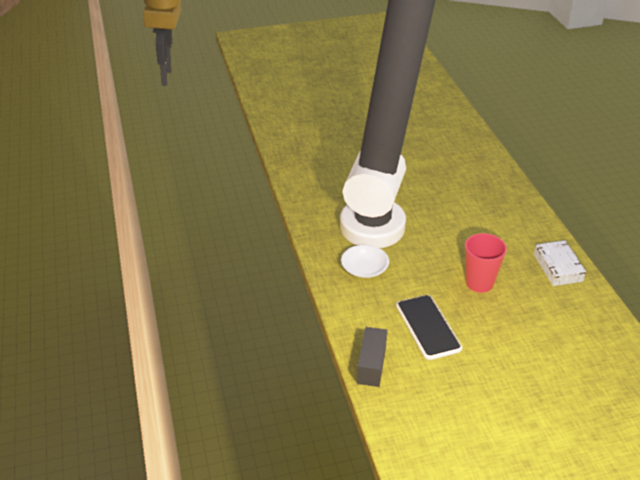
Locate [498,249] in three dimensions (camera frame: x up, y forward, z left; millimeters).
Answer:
(-18, 1564, -334)

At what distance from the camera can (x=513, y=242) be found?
5.544 feet

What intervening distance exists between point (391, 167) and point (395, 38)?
273 millimetres

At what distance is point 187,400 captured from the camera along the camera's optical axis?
99.57 inches

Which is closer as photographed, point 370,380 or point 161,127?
point 370,380

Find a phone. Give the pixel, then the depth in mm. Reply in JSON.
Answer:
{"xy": [428, 327], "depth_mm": 1499}

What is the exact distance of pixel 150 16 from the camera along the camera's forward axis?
4.944ft

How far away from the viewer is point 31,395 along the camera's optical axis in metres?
2.544

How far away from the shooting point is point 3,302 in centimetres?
285.0

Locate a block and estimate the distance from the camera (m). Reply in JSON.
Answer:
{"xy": [372, 357], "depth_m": 1.396}

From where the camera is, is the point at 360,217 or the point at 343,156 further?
the point at 343,156

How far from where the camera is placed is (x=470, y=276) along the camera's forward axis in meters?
1.562

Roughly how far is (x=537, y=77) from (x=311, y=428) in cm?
231.8

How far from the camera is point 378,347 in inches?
55.61

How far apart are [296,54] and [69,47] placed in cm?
234.8

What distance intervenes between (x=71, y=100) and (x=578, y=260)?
287.0 cm

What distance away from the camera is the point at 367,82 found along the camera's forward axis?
7.147 feet

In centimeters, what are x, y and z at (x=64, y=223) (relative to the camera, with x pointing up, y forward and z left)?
(6.3, 317.4, 97.2)

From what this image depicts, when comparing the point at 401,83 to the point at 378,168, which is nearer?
the point at 401,83
